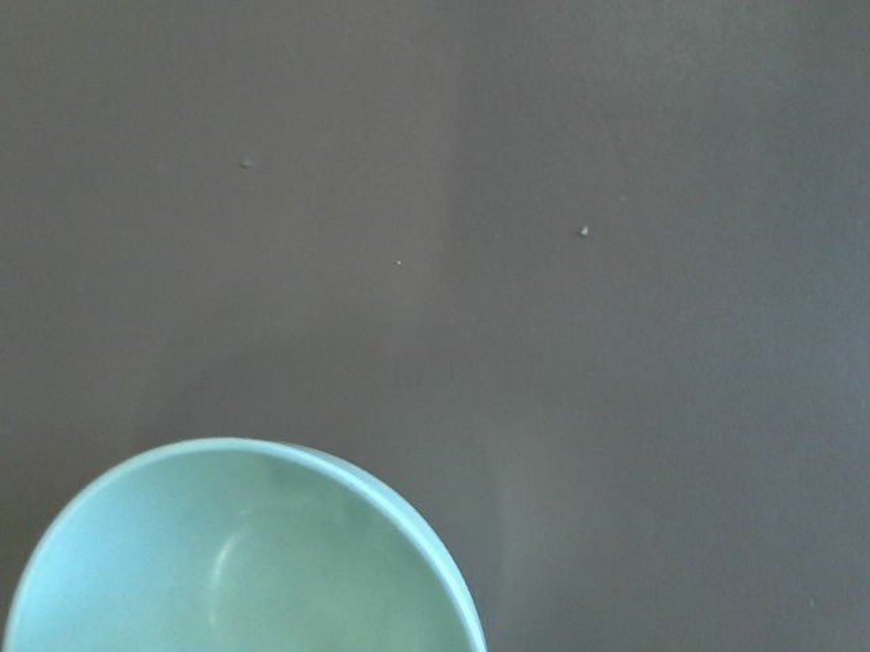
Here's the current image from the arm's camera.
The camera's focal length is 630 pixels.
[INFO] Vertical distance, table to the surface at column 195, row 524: 2 centimetres
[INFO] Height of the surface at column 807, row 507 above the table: 0 centimetres
